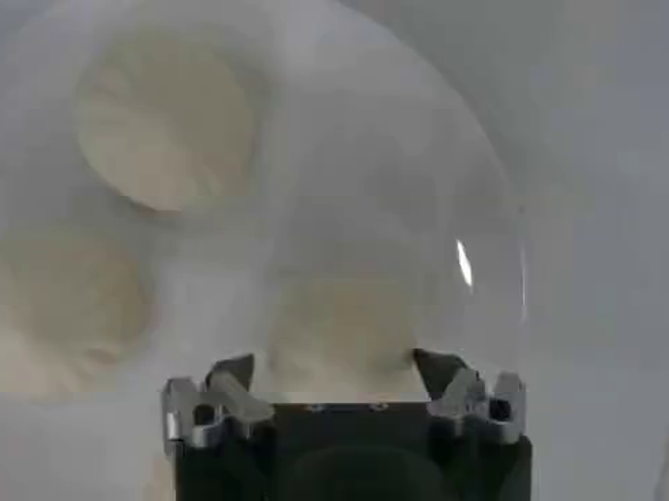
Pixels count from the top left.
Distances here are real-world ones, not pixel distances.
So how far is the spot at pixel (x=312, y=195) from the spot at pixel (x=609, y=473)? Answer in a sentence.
The segment joining the spot at pixel (x=312, y=195) and the spot at pixel (x=609, y=473) has a length of 26.6 centimeters.
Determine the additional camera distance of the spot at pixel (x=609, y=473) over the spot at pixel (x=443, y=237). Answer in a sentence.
The extra depth of the spot at pixel (x=609, y=473) over the spot at pixel (x=443, y=237) is 4.7 centimeters.
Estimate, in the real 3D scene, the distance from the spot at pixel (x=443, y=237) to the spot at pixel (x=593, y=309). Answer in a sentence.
The real-world distance between the spot at pixel (x=443, y=237) and the spot at pixel (x=593, y=309) is approximately 11.6 centimeters.
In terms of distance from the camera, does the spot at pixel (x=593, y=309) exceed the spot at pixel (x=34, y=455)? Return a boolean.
true
